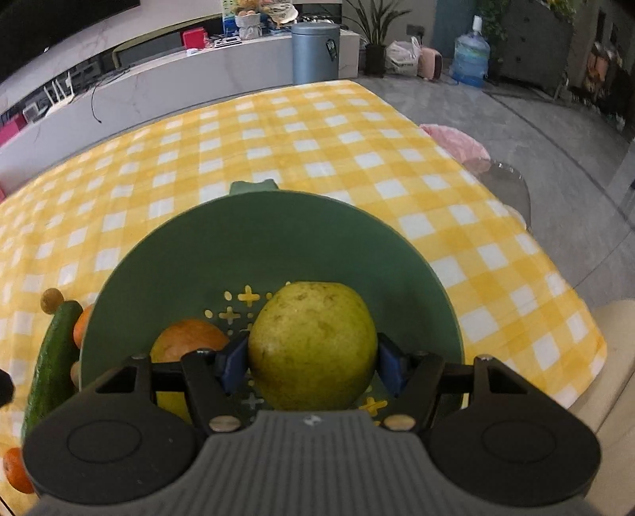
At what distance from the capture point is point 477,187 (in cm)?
31.5

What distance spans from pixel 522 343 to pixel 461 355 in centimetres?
13.6

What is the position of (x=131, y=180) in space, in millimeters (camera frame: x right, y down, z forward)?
(-244, -117, 335)

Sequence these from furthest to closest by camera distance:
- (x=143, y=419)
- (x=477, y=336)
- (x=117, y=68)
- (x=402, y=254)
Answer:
(x=117, y=68) → (x=477, y=336) → (x=402, y=254) → (x=143, y=419)

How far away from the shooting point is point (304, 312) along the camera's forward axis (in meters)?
0.113

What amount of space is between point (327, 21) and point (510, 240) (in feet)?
5.699

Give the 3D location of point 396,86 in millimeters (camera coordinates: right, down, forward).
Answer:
(516, -1116, 1549)

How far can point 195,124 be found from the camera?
41.3 centimetres

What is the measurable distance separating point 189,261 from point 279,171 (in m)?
0.178

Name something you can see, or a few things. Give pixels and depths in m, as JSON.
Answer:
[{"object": "smooth green perforated plastic bowl", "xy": [278, 246], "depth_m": 0.207}]

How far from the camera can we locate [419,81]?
163.7 centimetres

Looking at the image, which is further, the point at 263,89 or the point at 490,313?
the point at 263,89

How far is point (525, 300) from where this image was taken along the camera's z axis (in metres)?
0.224

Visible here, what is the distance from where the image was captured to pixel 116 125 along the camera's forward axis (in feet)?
4.084

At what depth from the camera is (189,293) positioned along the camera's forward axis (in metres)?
0.199

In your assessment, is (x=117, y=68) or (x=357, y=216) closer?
(x=357, y=216)

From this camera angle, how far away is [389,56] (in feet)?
5.036

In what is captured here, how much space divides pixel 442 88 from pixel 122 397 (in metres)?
2.156
